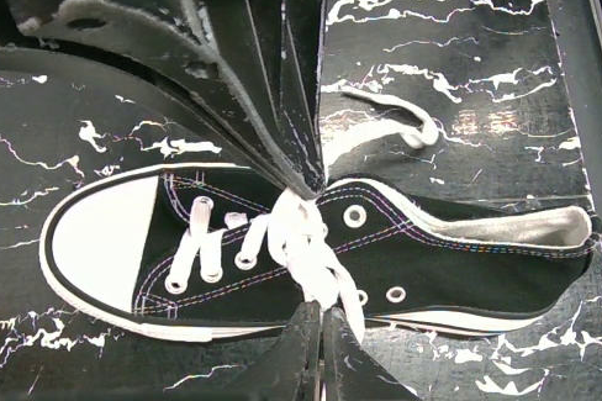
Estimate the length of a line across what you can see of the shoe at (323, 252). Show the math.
Actual size ~ 23.9 cm
Edges: (40, 252), (591, 252)
Apparent size = 591 - 40 = 551 px
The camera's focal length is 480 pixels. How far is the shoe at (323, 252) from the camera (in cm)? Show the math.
Distance = focal length * actual size / apparent size = 480 * 23.9 / 551 = 20.8 cm
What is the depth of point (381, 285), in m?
0.22
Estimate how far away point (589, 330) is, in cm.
26.1
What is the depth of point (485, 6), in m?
0.31
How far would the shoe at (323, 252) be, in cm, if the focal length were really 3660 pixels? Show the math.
Distance = focal length * actual size / apparent size = 3660 * 23.9 / 551 = 158.8 cm
